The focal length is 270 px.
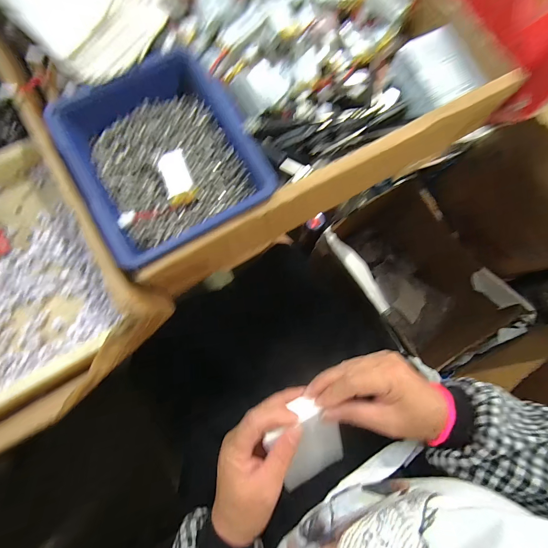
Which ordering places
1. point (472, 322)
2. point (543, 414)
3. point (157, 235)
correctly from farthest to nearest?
point (472, 322) → point (543, 414) → point (157, 235)

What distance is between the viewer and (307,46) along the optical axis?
240 mm

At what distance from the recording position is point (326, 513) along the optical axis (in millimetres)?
236

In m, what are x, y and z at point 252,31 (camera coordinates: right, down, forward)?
(-0.018, -0.205, 0.227)

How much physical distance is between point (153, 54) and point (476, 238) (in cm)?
77.0

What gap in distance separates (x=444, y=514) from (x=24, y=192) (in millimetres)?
404

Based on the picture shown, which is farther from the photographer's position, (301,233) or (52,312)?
(301,233)

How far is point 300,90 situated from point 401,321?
750mm

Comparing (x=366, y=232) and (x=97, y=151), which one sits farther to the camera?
(x=366, y=232)

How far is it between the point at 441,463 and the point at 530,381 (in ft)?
2.21

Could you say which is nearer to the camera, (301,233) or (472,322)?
(472,322)

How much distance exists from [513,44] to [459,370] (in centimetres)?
67.4

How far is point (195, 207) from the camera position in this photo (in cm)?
21.2

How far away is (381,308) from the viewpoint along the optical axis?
602 millimetres

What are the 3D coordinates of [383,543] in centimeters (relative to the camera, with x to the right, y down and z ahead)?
(6.8, 16.9, 16.8)

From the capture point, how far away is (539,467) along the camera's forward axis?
0.21m

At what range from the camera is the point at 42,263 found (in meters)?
0.23

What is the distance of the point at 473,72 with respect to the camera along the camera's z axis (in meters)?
0.24

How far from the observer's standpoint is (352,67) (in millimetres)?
264

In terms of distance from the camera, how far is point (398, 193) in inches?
30.32

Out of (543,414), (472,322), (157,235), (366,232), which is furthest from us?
(366,232)

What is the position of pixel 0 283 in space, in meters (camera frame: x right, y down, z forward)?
(-0.227, 0.008, 0.222)

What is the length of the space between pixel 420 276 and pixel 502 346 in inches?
10.53
